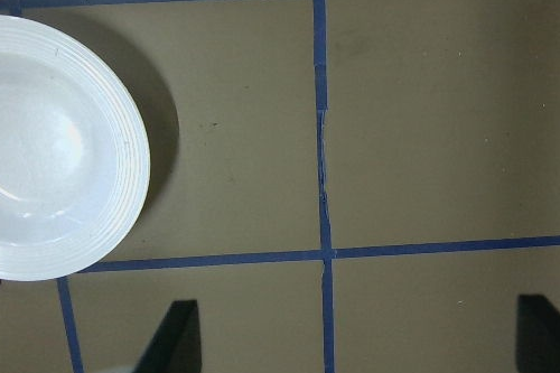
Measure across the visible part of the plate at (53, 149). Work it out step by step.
Real span ≈ 20.9 cm
Edge pixels: (52, 28), (52, 277)
Span in the image = 277 - 28 = 249 px
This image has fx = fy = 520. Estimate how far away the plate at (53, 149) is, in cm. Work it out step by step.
Depth = focal length × real span / span in the image = 520 × 20.9 / 249 = 43.6 cm
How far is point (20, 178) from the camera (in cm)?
44.4
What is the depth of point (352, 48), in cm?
43.8
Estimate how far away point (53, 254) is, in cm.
44.1
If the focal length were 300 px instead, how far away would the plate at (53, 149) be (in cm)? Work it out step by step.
Depth = focal length × real span / span in the image = 300 × 20.9 / 249 = 25.2 cm
